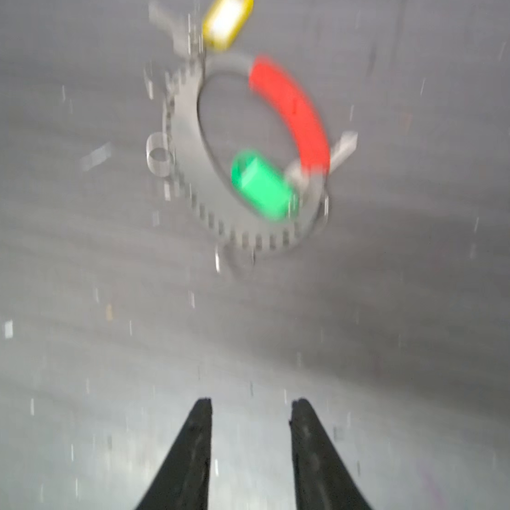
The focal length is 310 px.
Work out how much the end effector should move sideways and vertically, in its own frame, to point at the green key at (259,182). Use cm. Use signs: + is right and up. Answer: (0.6, 3.2)
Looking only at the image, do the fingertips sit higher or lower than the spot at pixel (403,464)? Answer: Higher
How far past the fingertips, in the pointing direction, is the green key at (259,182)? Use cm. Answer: 11.9
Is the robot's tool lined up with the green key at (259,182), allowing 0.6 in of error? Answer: Nope
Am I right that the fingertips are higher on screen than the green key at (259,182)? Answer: Nope
